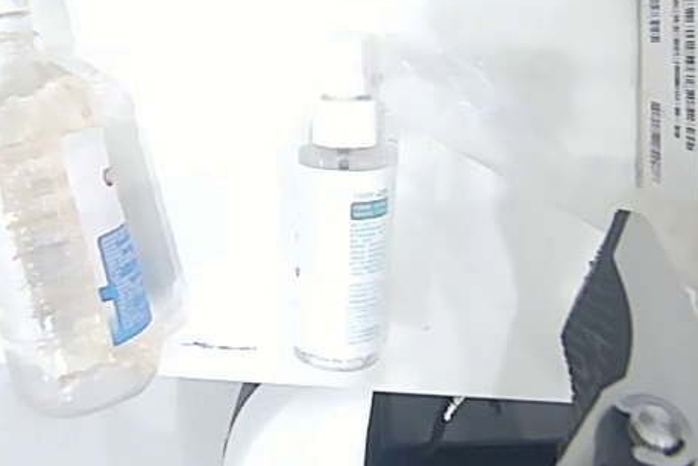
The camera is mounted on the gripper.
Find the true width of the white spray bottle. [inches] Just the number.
1.6
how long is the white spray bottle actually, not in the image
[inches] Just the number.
5.6
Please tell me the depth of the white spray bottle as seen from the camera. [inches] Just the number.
11.8
